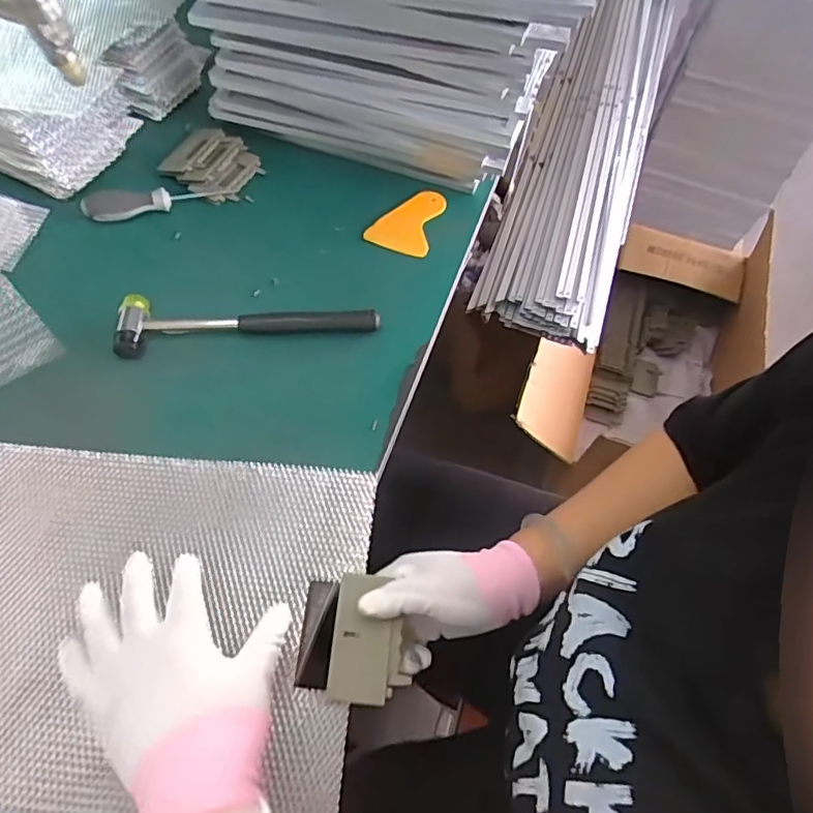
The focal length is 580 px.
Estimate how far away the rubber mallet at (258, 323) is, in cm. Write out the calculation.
Edges: (115, 327), (379, 327)
Real span ≈ 25.3 cm
Apparent span = 379 − 115 = 264 px
Depth = focal length × real span ÷ apparent span = 580 × 25.3 ÷ 264 = 55.6 cm
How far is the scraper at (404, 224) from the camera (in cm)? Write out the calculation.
Edges: (428, 190), (402, 254)
Real span ≈ 7.8 cm
Apparent span = √((428 − 402)² + (254 − 190)²) = 69 px
Depth = focal length × real span ÷ apparent span = 580 × 7.8 ÷ 69 = 65.6 cm
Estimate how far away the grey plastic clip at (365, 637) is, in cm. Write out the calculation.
Edges: (383, 576), (365, 706)
Real span ≈ 9.4 cm
Apparent span = √((383 − 365)² + (706 − 576)²) = 131 px
Depth = focal length × real span ÷ apparent span = 580 × 9.4 ÷ 131 = 41.6 cm
